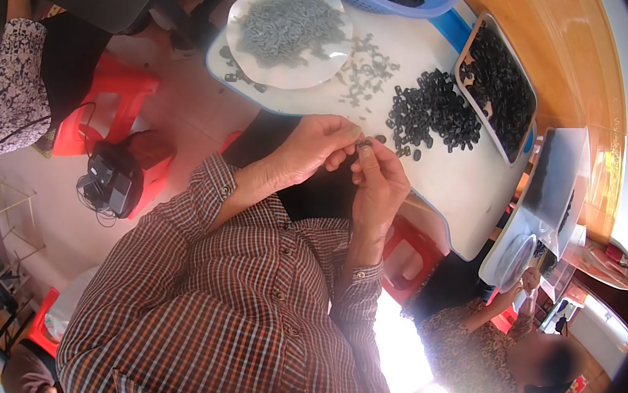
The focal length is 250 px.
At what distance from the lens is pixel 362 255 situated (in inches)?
14.18

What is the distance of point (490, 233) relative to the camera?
0.608 m

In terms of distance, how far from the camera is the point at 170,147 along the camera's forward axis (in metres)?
0.934

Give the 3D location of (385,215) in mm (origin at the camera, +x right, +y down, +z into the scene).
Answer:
(96, 26, 322)

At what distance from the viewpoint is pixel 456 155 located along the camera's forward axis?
47.2 cm

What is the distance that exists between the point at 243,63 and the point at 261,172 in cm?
16.5

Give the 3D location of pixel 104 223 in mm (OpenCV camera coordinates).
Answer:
(-687, 106, 608)

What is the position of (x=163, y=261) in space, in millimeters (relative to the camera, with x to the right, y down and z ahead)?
(-178, 81, 253)

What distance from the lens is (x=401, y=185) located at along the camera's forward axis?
1.075 feet

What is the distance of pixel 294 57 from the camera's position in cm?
33.6

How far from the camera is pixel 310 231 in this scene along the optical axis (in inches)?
17.20

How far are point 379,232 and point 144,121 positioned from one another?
1051 millimetres

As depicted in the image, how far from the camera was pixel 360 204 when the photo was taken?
34.1cm

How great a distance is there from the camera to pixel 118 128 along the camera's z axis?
68.3 cm

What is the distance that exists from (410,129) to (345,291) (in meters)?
0.307

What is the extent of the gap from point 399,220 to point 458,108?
33.78 inches

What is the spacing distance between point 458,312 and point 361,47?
913 mm

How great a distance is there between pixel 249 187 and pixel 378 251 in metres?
0.207
